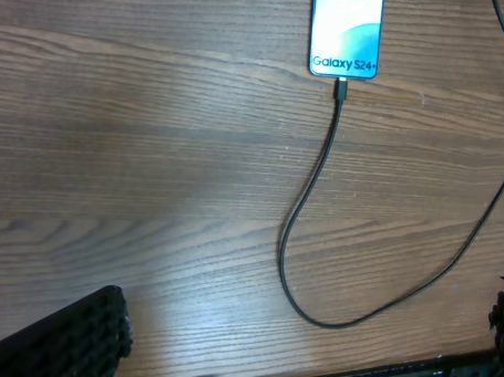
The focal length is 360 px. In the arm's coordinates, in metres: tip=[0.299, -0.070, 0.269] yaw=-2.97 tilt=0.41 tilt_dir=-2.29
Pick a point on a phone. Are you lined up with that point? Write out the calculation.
Phone: at (348, 6)
Spot straight below the gripper: (208, 158)
Offset right in the picture ≈ 0.140 m
Offset up in the picture ≈ 0.150 m
Picture right, in the arm's axes = (cos(yaw), sin(yaw)) = (cos(-2.97), sin(-2.97)) = (-0.985, -0.171)
Picture up, in the arm's axes = (-sin(yaw), cos(yaw)) = (0.171, -0.985)
Move = offset right × picture right + offset up × picture up = 0.140 × (-0.985, -0.171) + 0.150 × (0.171, -0.985) = (-0.112, -0.172) m
Goal = tip + move = (0.299, -0.070) + (-0.112, -0.172) = (0.187, -0.242) m
Distance to move = √((-0.112)² + (-0.172)²) = 0.205 m
Lined up (within 0.02 m)? 0.205 ≥ 0.02, so no
